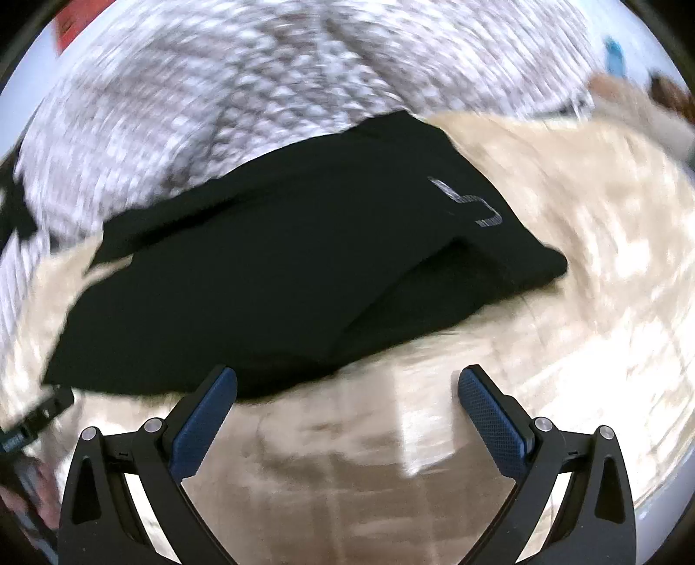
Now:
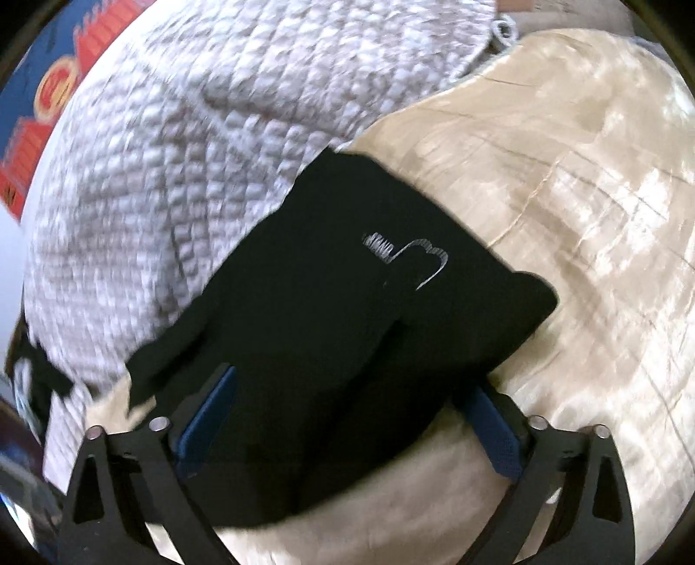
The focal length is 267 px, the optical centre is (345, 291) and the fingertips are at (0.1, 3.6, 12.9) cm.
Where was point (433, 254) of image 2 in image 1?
[490, 209]
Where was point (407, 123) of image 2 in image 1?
[478, 125]
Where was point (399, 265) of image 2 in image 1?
[463, 206]
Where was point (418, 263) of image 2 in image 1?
[479, 210]
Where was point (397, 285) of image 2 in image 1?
[459, 214]
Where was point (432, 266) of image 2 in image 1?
[487, 214]
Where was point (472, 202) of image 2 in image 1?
[516, 195]
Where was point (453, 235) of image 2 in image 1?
[502, 206]
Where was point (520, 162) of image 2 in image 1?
[556, 189]
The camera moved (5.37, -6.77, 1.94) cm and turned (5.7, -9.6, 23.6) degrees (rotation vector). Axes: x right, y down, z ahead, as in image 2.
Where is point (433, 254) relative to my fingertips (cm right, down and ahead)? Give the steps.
Match in image 1: (490, 209)
Lens distortion: too large to triangulate
Estimated depth ≈ 13.9 cm
Right of the camera ≈ 4.8 cm
Down from the camera ≈ -2.0 cm
From the fingertips = (right, down, depth) - fingertips = (4.8, -2.0, 13.9) - (0.1, 3.6, 12.9) = (4.7, -5.6, 1.0) cm
Is that point where the fingertips would close? no
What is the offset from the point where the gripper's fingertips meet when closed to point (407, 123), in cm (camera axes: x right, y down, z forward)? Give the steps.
Match in image 1: (478, 125)
Lens distortion: too large to triangulate
Estimated depth ≈ 24.5 cm
Right of the camera ≈ 6.8 cm
Down from the camera ≈ -18.3 cm
From the fingertips = (right, down, depth) - fingertips = (6.8, -18.3, 24.5) - (0.1, 3.6, 12.9) = (6.7, -21.9, 11.6) cm
Is that point where the fingertips would close? no
